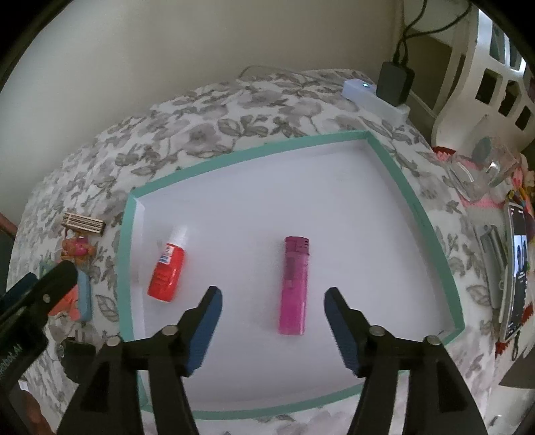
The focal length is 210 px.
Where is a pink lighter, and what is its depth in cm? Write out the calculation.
Pixel: (294, 284)
Opposite edges: (290, 335), (298, 236)
Span in the image = sqrt((298 - 290)**2 + (335 - 236)**2) = 99 px
Real span ~ 7.9 cm
Distance from the camera = focal length * real span / span in the image = 210 * 7.9 / 99 = 16.8 cm
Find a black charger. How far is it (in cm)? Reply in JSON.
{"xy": [395, 83], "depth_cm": 18.9}
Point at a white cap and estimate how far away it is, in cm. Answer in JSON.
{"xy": [179, 235], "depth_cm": 17.8}
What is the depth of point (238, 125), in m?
0.262
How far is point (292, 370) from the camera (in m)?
0.138
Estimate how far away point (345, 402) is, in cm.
12.0
